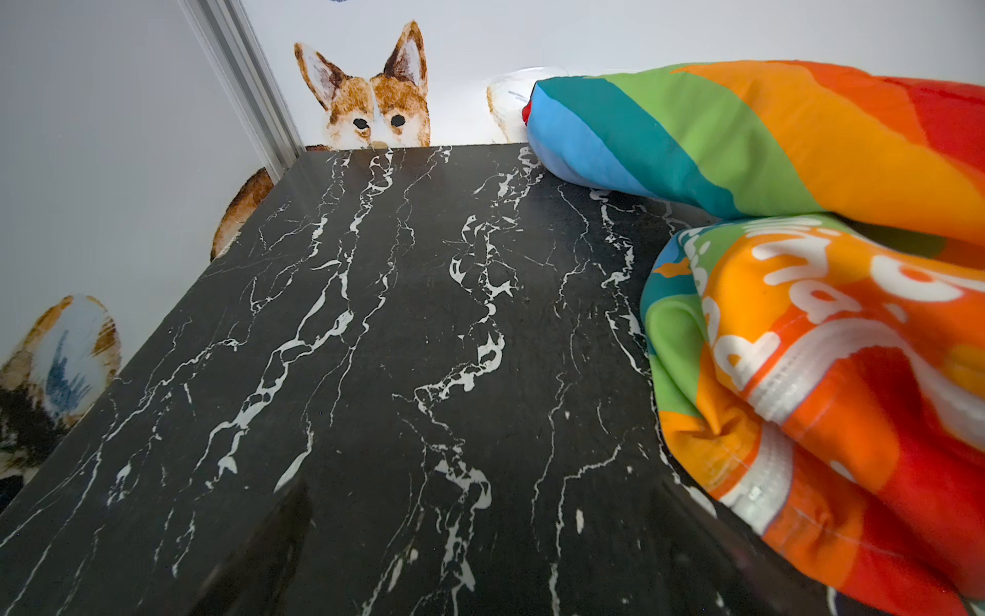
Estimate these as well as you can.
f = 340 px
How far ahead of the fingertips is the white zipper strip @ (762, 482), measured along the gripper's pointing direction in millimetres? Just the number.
35
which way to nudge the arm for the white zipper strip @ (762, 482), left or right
right
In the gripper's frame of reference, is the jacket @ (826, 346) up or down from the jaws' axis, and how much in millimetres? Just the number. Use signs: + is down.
-14
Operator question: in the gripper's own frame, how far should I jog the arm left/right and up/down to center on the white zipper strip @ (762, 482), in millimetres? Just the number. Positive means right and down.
(118, 42)
